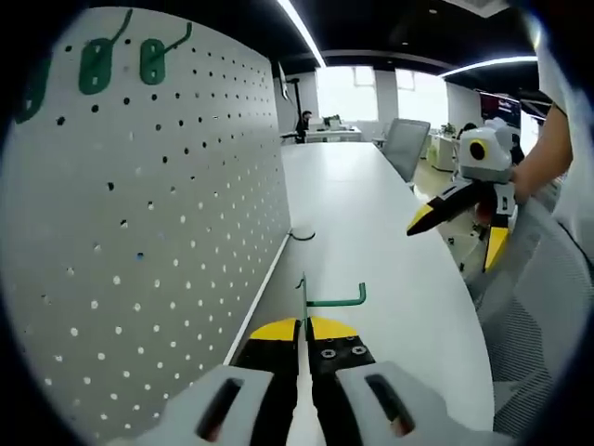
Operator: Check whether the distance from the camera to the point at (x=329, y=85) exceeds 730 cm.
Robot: Nope.
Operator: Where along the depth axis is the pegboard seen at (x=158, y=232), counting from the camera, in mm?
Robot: Somewhere near 118 mm.
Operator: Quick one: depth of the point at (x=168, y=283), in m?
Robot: The depth is 0.126 m.
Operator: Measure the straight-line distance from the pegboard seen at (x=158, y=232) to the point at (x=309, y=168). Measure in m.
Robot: Somewhere around 0.866 m.
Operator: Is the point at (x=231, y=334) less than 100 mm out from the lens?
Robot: Nope.
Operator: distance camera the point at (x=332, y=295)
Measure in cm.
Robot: Approximately 28.3 cm.
